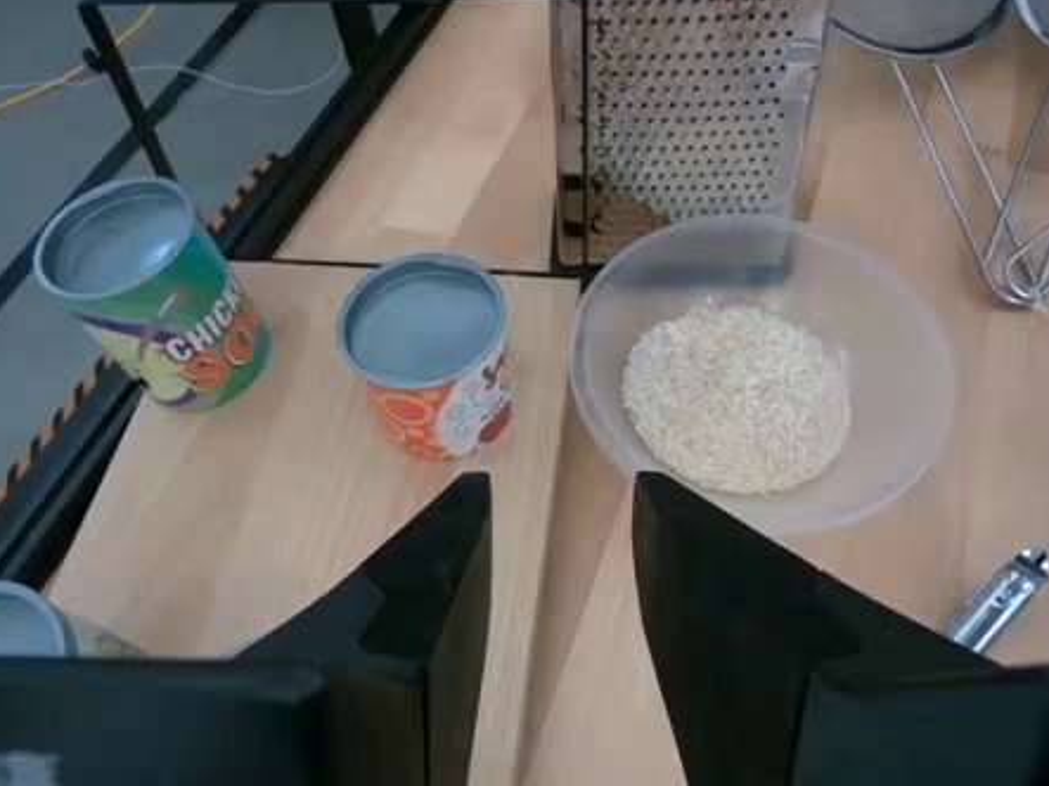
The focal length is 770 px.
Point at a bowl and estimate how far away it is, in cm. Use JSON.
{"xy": [756, 261], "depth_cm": 37.8}
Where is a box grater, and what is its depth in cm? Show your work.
Location: (687, 41)
Opposite edges: (555, 99), (811, 99)
Size in the image = 811 - 555 = 256 px
Actual size: about 10.6 cm
Distance = focal length * actual size / size in the image = 770 * 10.6 / 256 = 31.9 cm
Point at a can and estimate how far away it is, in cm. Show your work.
Location: (131, 263)
Opposite edges: (73, 198), (252, 377)
Size in the image = sqrt((252 - 73)^2 + (377 - 198)^2) = 253 px
Actual size: about 10.3 cm
Distance = focal length * actual size / size in the image = 770 * 10.3 / 253 = 31.3 cm
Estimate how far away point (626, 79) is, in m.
0.326
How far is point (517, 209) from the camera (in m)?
0.461
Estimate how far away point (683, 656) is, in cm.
8.4
